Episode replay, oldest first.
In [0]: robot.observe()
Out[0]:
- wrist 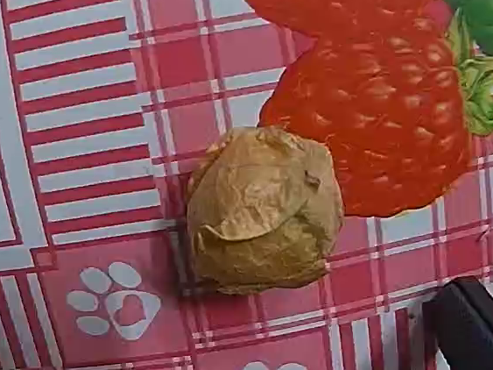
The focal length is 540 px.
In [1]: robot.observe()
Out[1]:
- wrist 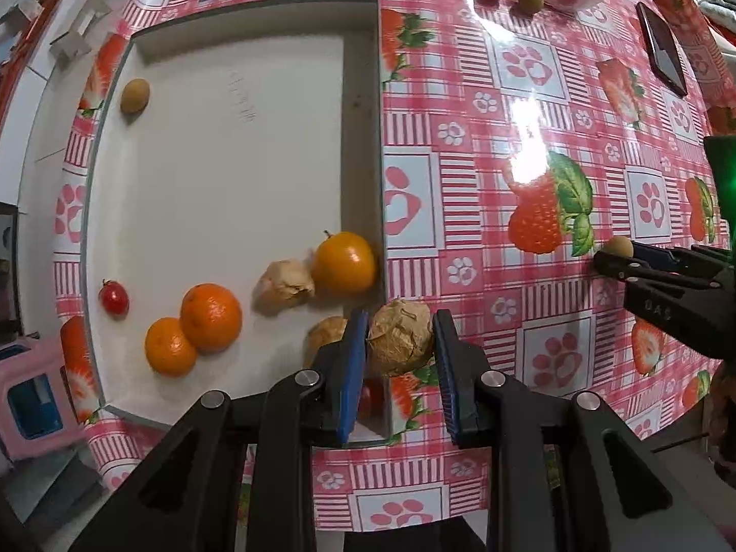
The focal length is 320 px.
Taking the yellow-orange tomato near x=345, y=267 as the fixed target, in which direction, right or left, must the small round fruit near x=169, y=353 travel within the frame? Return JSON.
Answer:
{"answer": "right"}
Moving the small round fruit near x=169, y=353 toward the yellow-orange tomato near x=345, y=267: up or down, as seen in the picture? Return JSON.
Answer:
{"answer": "up"}
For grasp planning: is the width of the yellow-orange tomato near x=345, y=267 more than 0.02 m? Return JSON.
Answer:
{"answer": true}
